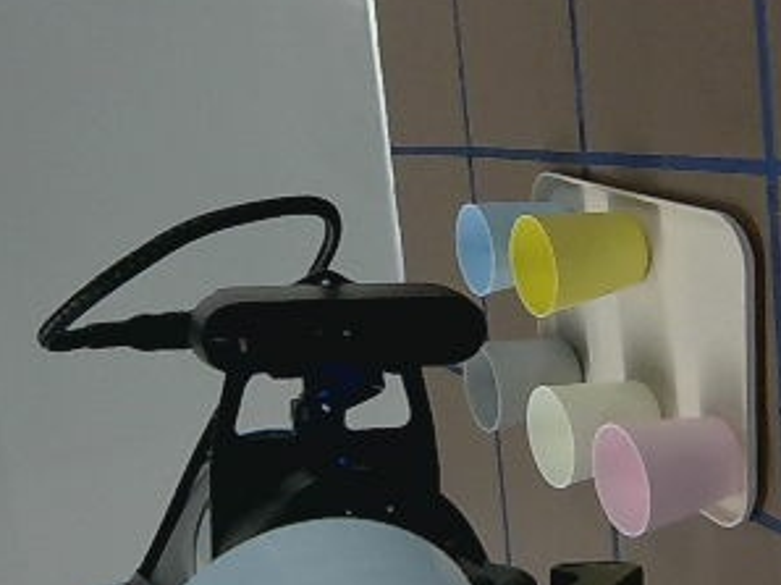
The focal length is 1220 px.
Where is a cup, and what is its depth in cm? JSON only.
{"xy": [659, 473], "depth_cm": 79.5}
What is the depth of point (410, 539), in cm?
25.6
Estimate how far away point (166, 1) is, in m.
1.55
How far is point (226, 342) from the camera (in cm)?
36.1
